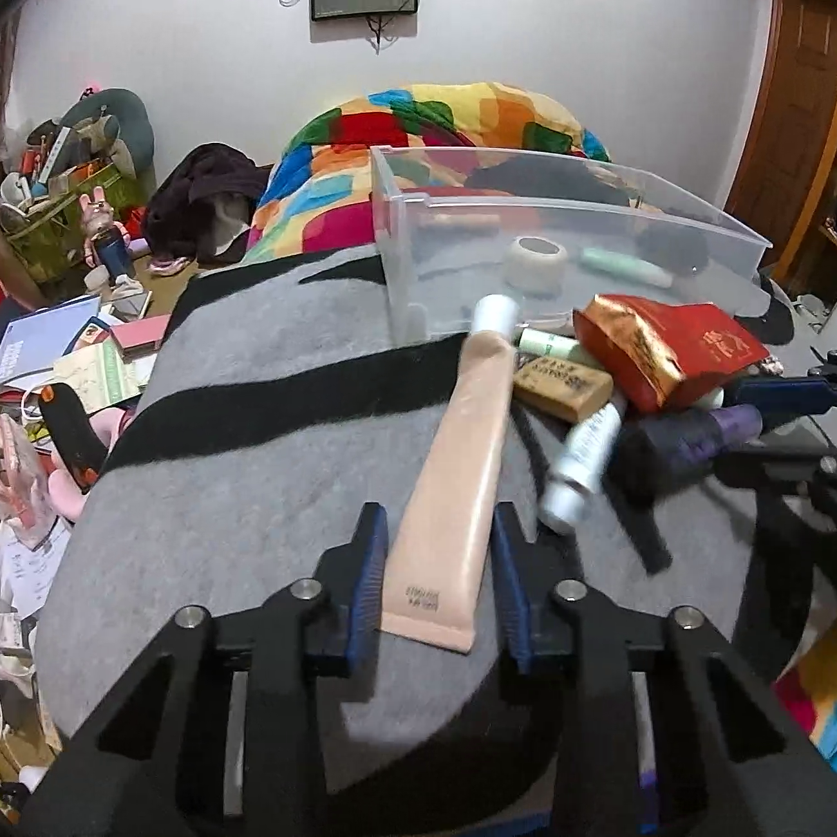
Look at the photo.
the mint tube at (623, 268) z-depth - 19 cm
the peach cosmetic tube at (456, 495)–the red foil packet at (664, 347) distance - 10 cm
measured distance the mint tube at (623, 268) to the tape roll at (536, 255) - 6 cm
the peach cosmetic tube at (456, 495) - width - 3 cm
